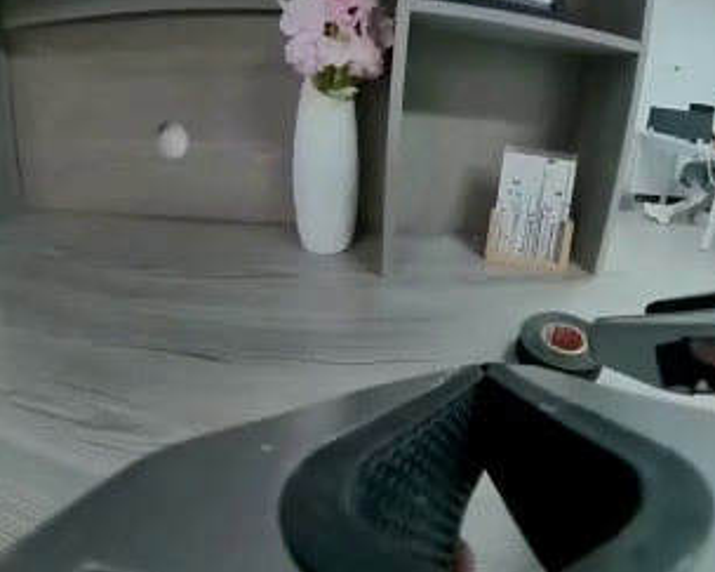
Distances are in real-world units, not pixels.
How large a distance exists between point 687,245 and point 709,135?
877 mm

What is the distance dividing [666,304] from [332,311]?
266 mm

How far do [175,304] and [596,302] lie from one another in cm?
41.2

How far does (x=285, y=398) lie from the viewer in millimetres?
253

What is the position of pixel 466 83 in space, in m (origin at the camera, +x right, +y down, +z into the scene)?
(0.126, -0.249, 0.377)

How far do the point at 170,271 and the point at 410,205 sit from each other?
0.296 m

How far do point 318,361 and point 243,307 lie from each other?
0.329ft

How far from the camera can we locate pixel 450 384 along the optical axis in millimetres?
102

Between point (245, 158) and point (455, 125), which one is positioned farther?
point (245, 158)

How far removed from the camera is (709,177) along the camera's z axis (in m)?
1.793

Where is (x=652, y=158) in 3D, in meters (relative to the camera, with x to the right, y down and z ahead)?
(2.679, -1.071, 2.365)

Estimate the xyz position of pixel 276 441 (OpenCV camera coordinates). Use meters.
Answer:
(-0.018, 0.034, 0.081)

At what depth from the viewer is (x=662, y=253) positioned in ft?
5.787

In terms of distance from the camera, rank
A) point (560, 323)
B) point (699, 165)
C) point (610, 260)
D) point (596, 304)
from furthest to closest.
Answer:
point (699, 165), point (610, 260), point (596, 304), point (560, 323)

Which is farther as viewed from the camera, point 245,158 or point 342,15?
point 245,158

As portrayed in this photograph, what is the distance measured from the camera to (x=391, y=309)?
33.8 centimetres

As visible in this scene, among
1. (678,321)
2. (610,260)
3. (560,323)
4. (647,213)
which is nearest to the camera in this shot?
(678,321)

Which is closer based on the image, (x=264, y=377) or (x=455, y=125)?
(x=264, y=377)

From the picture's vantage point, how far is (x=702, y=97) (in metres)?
2.000

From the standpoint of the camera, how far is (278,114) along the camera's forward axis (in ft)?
1.393

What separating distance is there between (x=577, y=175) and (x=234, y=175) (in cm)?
45.9

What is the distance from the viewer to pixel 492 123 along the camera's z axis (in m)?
0.400

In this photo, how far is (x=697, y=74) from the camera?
1.904 metres
